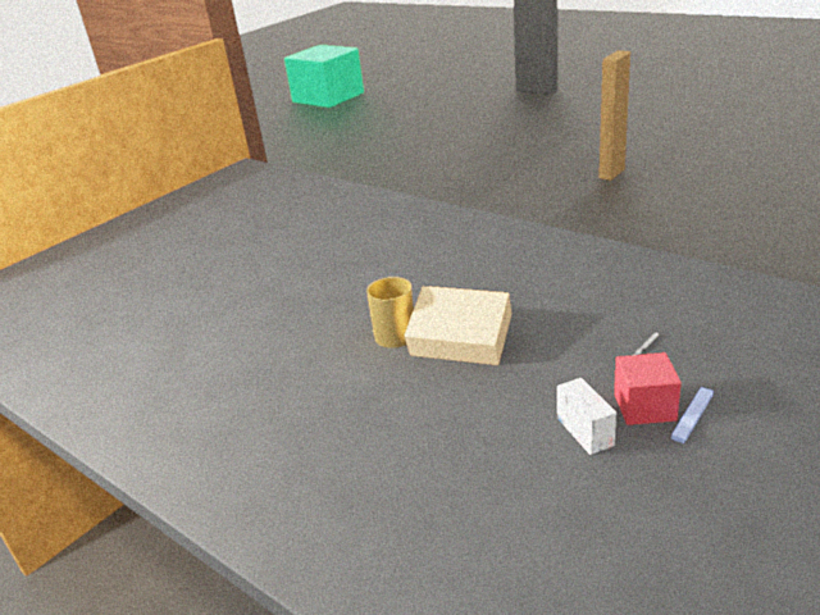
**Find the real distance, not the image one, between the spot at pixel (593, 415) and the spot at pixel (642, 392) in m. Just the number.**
0.065

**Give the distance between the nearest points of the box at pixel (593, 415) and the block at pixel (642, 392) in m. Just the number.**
0.029

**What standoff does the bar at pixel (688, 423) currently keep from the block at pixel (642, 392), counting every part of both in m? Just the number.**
0.005

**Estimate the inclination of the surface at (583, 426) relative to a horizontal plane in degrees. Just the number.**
90

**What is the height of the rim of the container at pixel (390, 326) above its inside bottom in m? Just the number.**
0.068

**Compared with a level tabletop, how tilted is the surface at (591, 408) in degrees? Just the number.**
1

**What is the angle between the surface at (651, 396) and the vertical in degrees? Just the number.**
0

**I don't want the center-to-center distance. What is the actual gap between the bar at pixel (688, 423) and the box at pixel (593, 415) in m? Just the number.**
0.059

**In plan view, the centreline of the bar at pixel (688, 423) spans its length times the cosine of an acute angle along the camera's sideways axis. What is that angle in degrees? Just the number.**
53

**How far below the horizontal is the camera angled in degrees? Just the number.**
32

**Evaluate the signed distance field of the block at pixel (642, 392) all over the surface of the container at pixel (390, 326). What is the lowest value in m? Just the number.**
0.266

